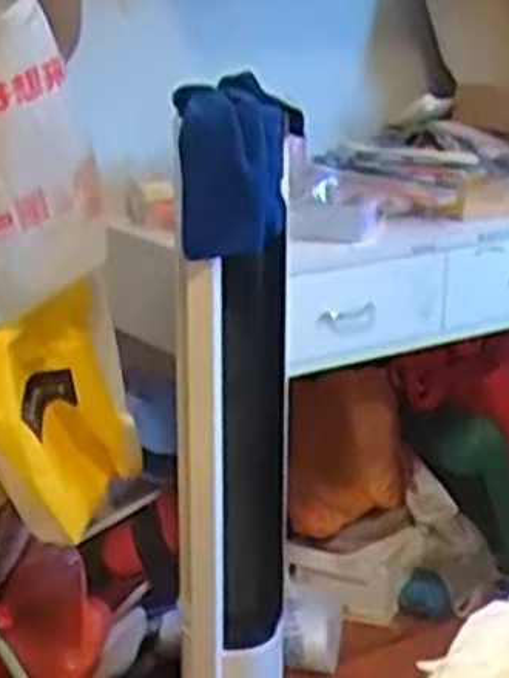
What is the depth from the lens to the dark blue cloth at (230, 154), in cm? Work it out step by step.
Opposite edges: (238, 73), (238, 256)
Real size across the view: about 24.7 cm
Apparent size = 256 - 73 = 183 px
Focal length: about 1060 px
Distance = focal length * real size / apparent size = 1060 * 24.7 / 183 = 143.1 cm
